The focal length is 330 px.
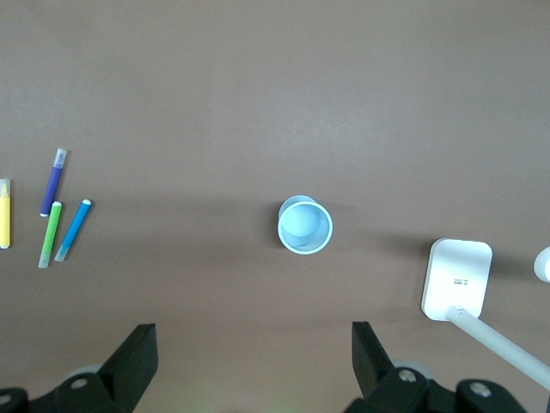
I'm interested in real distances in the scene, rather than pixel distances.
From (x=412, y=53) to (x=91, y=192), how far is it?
2.132 feet

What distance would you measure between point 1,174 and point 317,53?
0.63 metres

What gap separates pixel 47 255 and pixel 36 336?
0.578ft

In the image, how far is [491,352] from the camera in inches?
27.34

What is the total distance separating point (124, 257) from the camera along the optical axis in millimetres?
643

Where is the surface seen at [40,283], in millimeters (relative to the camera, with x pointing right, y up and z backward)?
(-462, -148, -645)

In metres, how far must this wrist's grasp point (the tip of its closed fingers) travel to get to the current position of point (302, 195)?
0.48

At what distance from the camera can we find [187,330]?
0.67 m

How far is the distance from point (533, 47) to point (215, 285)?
0.75 m

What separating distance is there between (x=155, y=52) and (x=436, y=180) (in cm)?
57.5

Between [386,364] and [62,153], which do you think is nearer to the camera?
[386,364]

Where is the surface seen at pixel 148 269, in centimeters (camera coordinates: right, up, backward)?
(-25.1, -12.1, -64.7)

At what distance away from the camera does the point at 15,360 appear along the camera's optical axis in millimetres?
665

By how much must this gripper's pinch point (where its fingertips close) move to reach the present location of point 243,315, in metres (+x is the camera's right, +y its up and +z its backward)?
(-0.056, -0.156, -0.503)

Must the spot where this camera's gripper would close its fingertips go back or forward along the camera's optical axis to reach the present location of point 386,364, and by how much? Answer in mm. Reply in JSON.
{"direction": "back", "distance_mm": 49}

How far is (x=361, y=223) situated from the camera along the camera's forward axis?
0.65 m

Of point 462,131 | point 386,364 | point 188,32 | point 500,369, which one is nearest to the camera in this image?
point 386,364

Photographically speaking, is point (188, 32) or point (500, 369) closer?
point (188, 32)

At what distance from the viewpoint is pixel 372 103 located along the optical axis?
24.29 inches

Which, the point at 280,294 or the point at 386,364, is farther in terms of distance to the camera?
the point at 280,294

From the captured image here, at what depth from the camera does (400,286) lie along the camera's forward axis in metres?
0.67

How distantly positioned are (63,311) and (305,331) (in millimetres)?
485

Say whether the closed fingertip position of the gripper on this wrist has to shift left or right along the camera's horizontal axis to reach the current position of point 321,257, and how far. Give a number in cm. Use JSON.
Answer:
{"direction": "right", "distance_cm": 9.9}

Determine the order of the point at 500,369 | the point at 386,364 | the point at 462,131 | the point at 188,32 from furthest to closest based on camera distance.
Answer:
the point at 500,369, the point at 462,131, the point at 188,32, the point at 386,364

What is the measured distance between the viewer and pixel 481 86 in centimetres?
61.8

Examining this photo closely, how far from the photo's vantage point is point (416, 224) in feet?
2.14

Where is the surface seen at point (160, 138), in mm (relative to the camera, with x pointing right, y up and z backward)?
(-216, 128, -614)
